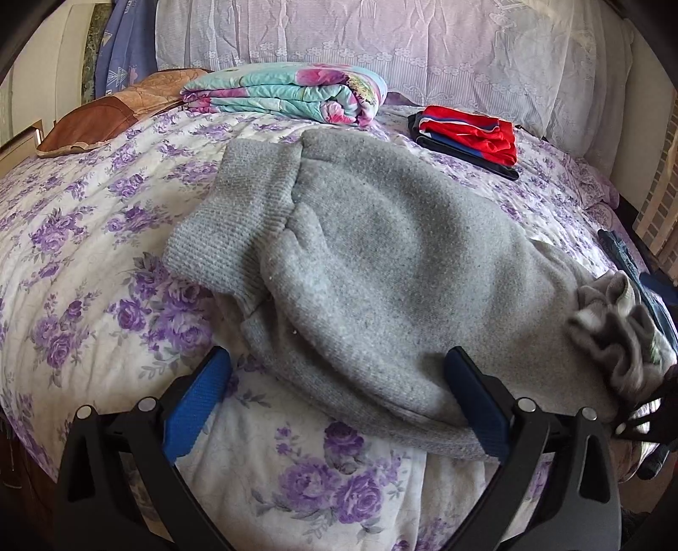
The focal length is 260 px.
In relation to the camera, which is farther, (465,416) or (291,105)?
(291,105)

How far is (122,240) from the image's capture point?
131 millimetres

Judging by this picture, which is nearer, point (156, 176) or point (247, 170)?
point (247, 170)

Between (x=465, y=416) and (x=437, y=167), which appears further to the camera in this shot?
(x=437, y=167)

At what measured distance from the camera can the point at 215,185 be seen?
0.359 ft

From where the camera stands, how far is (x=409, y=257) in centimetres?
11.9

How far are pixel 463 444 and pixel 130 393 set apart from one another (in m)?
0.139

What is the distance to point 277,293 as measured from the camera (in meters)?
0.078

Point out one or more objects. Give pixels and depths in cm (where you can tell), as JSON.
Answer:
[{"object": "brown cushion", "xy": [102, 119]}, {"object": "bunched cuffs", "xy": [615, 331]}, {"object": "floral bedspread", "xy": [85, 263]}, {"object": "lilac headboard cover", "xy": [424, 51]}, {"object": "folded turquoise floral blanket", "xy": [288, 91], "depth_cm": 41.1}]

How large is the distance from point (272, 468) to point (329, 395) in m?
0.037

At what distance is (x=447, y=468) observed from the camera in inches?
3.51

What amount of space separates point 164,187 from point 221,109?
38.7 cm

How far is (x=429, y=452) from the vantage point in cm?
9.5

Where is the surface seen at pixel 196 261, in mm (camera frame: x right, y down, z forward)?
(-52, -6, 87)

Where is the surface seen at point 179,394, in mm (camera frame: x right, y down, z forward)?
(-52, 39, 69)

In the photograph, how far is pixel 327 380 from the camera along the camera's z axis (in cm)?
8.3

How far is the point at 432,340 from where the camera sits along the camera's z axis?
110 millimetres

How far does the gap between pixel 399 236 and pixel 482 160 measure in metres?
0.508
